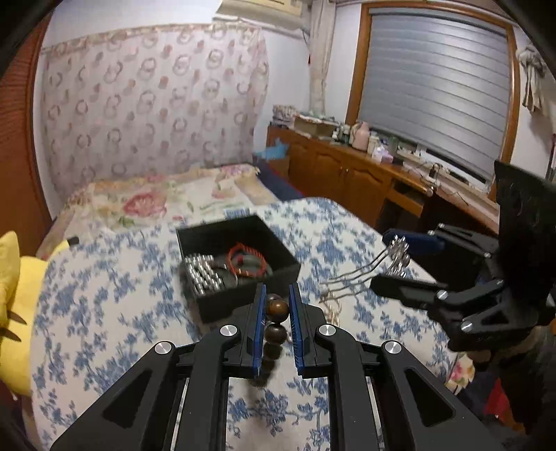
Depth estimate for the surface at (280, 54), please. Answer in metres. 1.68 metres
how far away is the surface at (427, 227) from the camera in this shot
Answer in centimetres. 70 centimetres
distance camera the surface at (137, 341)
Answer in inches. 7 inches
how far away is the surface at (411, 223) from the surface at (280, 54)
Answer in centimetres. 211 centimetres
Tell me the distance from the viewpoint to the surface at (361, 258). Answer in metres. 0.37 metres
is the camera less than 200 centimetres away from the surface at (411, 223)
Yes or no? Yes
